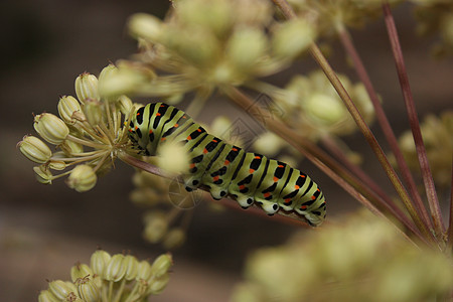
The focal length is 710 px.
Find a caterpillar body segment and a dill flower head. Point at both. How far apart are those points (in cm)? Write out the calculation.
Caterpillar body segment: at (228, 165), depth ≈ 12.3 cm
Dill flower head: at (80, 136), depth ≈ 12.6 cm
Offset across the image ≈ 2.7 cm
Depth offset = 12.6 - 12.3 = 0.3 cm
Distance = √(offset across the image² + depth offset²) = √(2.7² + 0.3²) = 2.7 cm
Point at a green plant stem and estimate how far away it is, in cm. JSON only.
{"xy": [383, 123], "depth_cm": 13.4}
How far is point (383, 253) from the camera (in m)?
0.091
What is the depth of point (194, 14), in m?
0.100
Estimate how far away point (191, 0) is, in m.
0.101
